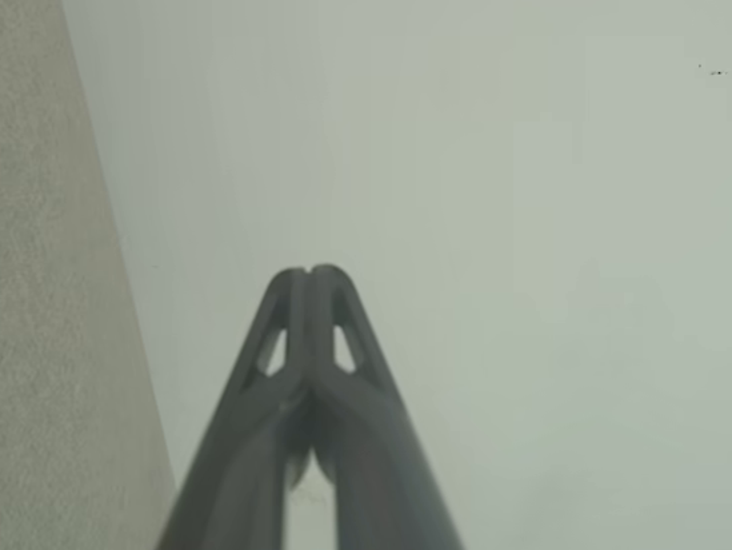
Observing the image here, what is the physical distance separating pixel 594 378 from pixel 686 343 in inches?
4.31

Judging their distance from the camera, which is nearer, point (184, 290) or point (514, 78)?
point (514, 78)

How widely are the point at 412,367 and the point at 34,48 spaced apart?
0.580 m

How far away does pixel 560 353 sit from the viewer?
0.770 m

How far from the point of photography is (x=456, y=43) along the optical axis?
21.82 inches

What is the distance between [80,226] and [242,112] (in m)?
0.278

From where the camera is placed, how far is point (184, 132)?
59.4 cm

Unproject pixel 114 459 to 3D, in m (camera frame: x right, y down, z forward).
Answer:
(-0.150, 0.109, 0.386)

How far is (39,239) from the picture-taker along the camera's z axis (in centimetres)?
29.1

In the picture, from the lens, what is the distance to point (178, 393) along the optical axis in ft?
2.646

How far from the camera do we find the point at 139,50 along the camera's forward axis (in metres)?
0.545

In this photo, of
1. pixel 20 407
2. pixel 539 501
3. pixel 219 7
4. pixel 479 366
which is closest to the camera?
pixel 20 407

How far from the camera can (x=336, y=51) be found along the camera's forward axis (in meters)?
0.555

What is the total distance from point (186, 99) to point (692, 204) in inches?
19.63

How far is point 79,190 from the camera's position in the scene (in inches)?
13.32

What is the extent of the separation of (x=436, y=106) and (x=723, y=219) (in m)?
0.318

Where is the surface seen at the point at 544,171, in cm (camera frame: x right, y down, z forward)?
(17.1, -10.0, 62.9)

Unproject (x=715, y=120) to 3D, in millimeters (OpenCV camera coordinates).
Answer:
(318, -141, 596)

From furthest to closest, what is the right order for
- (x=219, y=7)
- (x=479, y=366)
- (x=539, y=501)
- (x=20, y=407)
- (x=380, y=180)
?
(x=539, y=501), (x=479, y=366), (x=380, y=180), (x=219, y=7), (x=20, y=407)

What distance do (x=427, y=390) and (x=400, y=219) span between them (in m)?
0.250

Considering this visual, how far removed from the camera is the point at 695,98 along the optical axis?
583 millimetres

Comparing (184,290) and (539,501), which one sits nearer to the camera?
(184,290)
